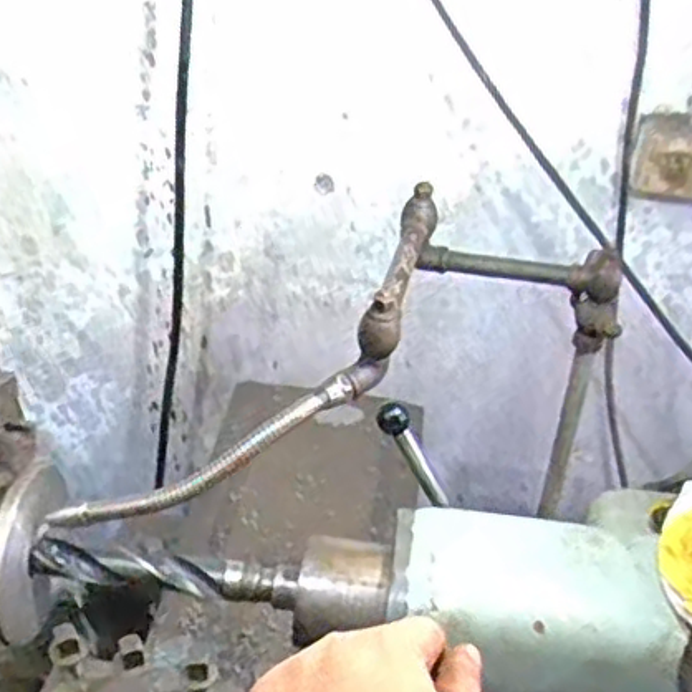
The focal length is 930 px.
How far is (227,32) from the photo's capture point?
1065mm

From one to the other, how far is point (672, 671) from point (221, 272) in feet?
2.693

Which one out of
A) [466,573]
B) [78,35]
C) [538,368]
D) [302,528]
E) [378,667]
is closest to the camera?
[378,667]

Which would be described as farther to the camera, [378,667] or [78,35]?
[78,35]

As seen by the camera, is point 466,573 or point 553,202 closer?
point 466,573

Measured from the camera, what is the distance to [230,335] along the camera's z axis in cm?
129.1

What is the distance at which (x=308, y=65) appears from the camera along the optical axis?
3.525ft

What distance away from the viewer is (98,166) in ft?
3.842

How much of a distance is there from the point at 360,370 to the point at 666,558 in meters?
0.240

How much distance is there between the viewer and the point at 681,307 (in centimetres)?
120.7

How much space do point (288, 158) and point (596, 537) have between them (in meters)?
0.671

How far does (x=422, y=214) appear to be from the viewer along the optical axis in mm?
741

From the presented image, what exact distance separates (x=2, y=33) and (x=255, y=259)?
383 mm

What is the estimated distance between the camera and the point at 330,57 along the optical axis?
1.071 metres

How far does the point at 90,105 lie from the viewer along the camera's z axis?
3.711ft

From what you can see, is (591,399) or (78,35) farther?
(591,399)

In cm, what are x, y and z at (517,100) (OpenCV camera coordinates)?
(18.9, -26.7, 104.6)

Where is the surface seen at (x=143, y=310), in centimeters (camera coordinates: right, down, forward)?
(-27.4, -4.6, 127.8)

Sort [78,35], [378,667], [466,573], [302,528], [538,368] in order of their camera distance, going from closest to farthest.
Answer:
[378,667]
[466,573]
[302,528]
[78,35]
[538,368]

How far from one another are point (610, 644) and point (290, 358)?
799 millimetres

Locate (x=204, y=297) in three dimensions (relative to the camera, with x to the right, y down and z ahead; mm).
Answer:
(-188, -63, 1257)

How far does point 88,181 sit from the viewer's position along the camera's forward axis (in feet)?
3.873

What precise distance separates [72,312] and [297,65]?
0.473 meters
